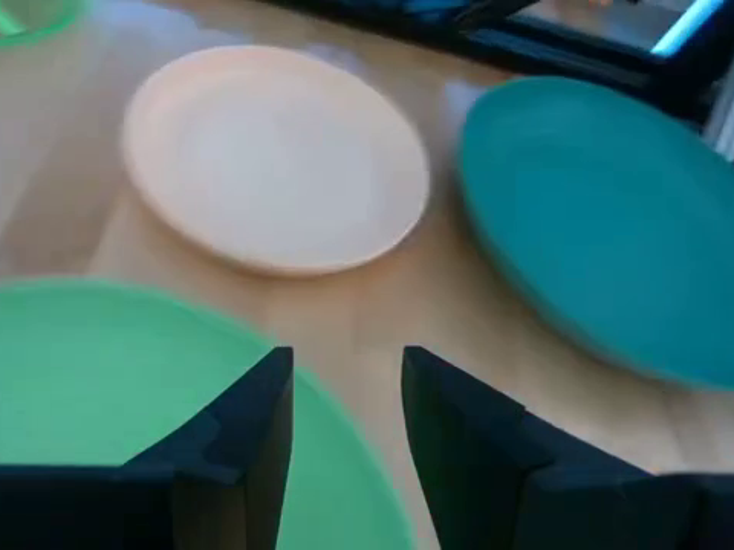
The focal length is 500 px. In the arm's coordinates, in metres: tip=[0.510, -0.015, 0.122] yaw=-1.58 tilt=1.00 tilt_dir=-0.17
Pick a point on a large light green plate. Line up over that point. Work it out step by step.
Large light green plate: at (37, 399)
Going straight down, the gripper lands at: (259, 491)
Error right in the image ≈ -0.093 m
Error up in the image ≈ 0.029 m
Image right, in the arm's axes = (cos(yaw), sin(yaw)) = (cos(-1.58), sin(-1.58)) = (-0.009, -1.000)
Image up, in the arm's axes = (-sin(yaw), cos(yaw)) = (1.000, -0.009)
Move = error right × image right + error up × image up = -0.093 × (-0.009, -1.000) + 0.029 × (1.000, -0.009) = (0.030, 0.093) m
Goal = tip + move = (0.510, -0.015) + (0.030, 0.093) = (0.540, 0.078) m
Length of the move = √(0.030² + 0.093²) = 0.098 m
Lined up before moving (within 0.02 m)? 0.098 ≥ 0.02, so no
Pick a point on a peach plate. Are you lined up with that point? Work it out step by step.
Peach plate: at (272, 153)
Going straight down, the gripper lands at: (259, 491)
Error right in the image ≈ -0.002 m
Error up in the image ≈ 0.199 m
Image right, in the arm's axes = (cos(yaw), sin(yaw)) = (cos(-1.58), sin(-1.58)) = (-0.009, -1.000)
Image up, in the arm's axes = (-sin(yaw), cos(yaw)) = (1.000, -0.009)
Move = error right × image right + error up × image up = -0.002 × (-0.009, -1.000) + 0.199 × (1.000, -0.009) = (0.199, 0.000) m
Goal = tip + move = (0.510, -0.015) + (0.199, 0.000) = (0.709, -0.015) m
Length of the move = √(0.199² + 0.000²) = 0.199 m
Lined up (within 0.02 m)? 0.199 ≥ 0.02, so no
